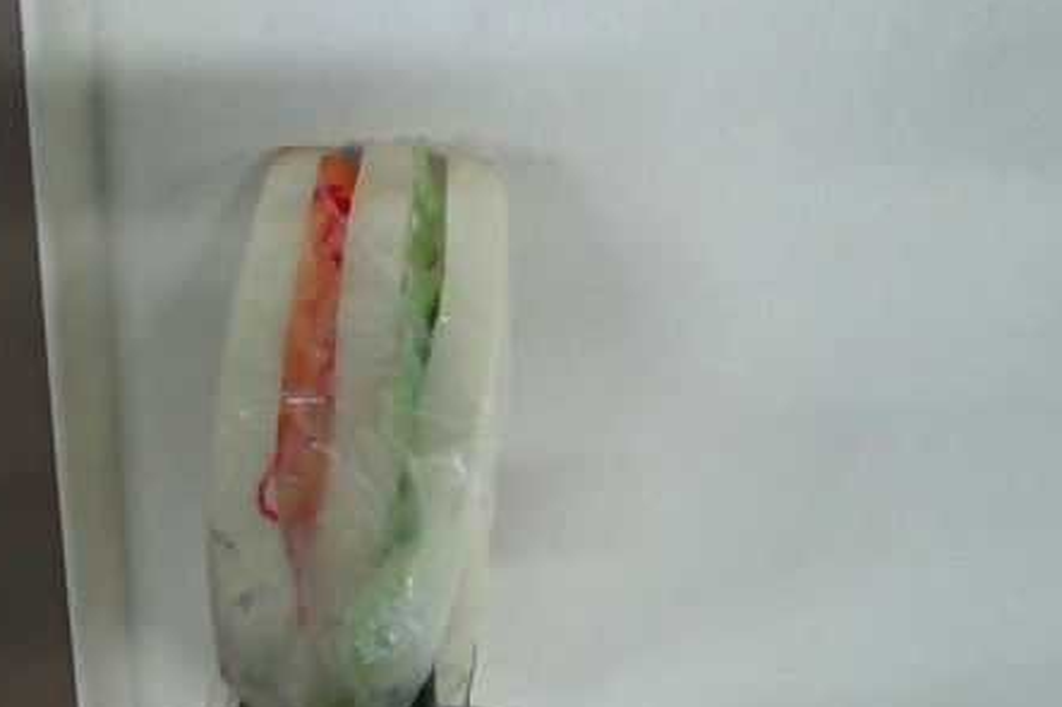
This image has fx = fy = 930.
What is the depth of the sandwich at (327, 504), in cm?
14.0
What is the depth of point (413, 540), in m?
0.131
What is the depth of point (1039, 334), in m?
0.235
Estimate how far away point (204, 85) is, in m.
0.204
